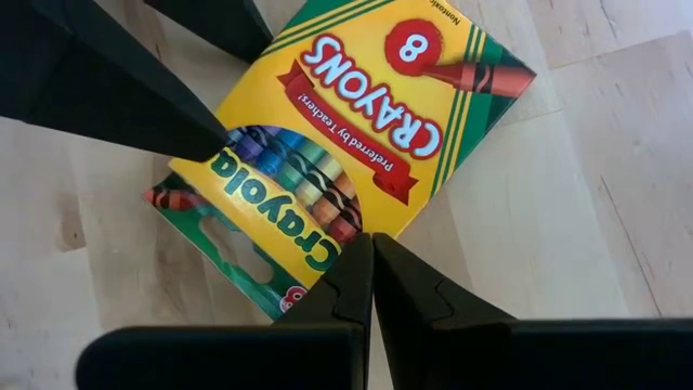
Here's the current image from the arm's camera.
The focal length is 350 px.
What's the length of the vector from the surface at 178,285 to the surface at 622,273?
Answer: ~14.5 centimeters
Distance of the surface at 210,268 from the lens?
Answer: ~12.2 centimeters
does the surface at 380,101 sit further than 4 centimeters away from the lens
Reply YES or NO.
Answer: YES
